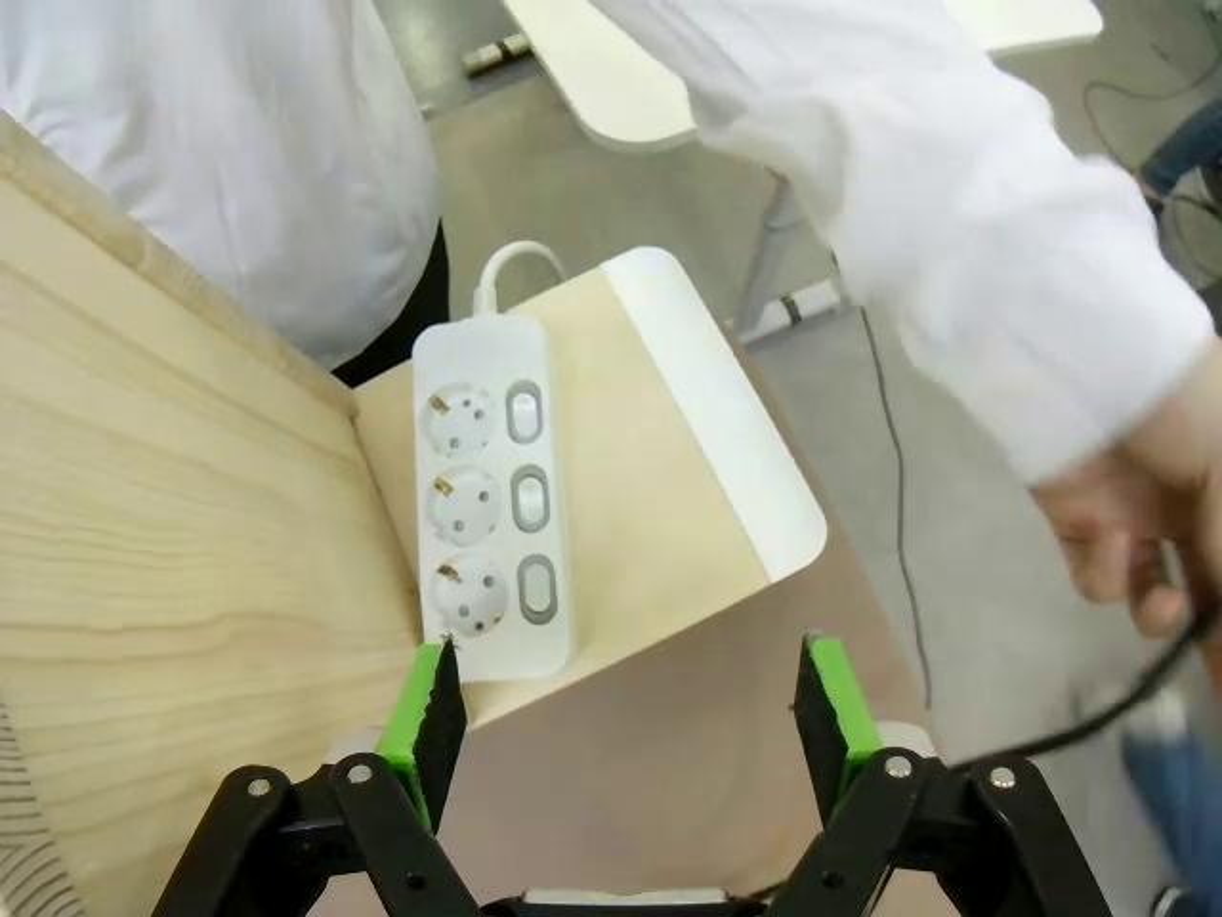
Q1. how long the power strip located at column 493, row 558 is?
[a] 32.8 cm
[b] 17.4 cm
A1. [b] 17.4 cm

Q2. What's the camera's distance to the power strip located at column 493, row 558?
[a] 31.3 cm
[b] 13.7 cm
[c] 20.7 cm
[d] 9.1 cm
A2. [a] 31.3 cm

